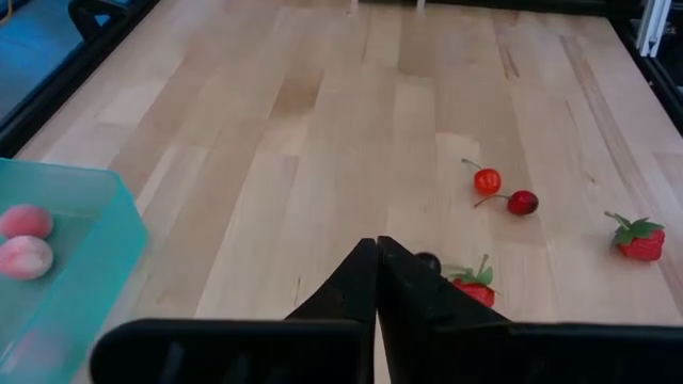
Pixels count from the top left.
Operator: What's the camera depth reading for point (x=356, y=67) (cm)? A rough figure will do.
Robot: 46cm
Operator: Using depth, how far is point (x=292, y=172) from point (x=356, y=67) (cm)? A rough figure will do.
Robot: 19cm
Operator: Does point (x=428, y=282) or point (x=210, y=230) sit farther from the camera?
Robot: point (x=210, y=230)
